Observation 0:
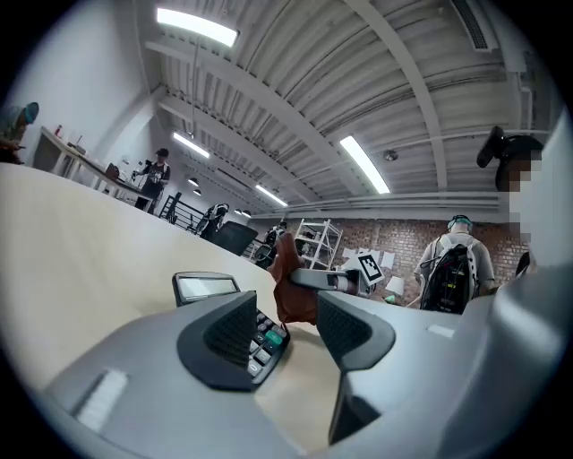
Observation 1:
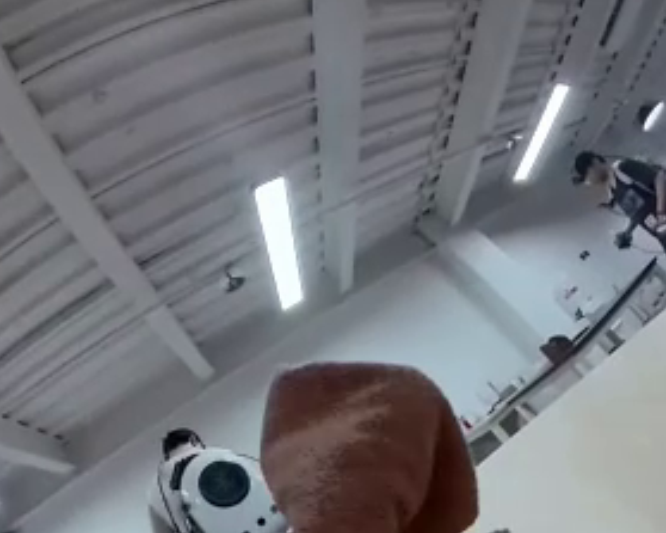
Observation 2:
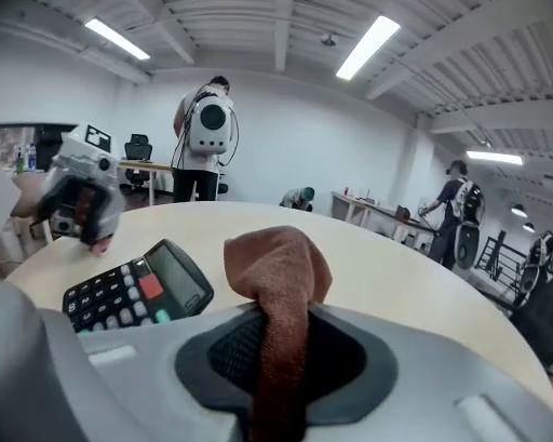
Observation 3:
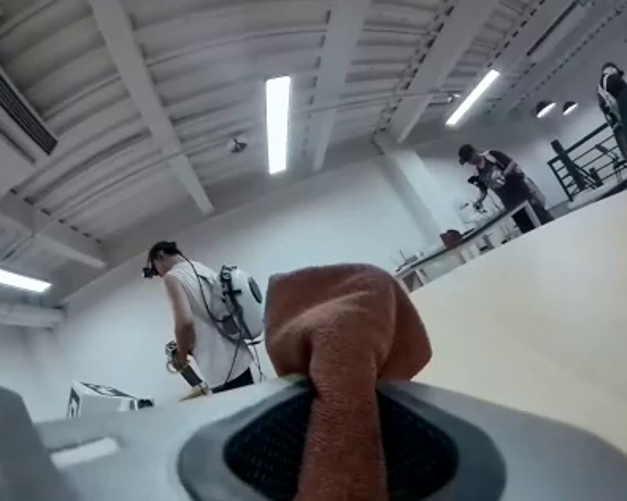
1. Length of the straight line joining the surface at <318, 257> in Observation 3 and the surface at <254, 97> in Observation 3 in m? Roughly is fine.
2.2m
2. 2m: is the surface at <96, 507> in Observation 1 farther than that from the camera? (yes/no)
yes
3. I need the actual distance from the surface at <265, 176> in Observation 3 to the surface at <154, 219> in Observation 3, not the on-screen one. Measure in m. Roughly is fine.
1.8m
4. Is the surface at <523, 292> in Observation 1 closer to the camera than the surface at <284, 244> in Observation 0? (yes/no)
no
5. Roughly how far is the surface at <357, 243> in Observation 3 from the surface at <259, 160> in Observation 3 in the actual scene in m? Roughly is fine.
1.9m
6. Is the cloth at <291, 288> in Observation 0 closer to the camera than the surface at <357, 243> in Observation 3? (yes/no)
yes
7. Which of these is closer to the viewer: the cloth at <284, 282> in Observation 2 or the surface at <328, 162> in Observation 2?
the cloth at <284, 282> in Observation 2
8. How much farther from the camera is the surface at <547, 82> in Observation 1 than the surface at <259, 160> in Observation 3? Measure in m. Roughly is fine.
0.7m
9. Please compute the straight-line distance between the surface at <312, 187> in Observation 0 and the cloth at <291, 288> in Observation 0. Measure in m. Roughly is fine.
4.1m
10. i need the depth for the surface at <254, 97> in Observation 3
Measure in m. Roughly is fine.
2.3m
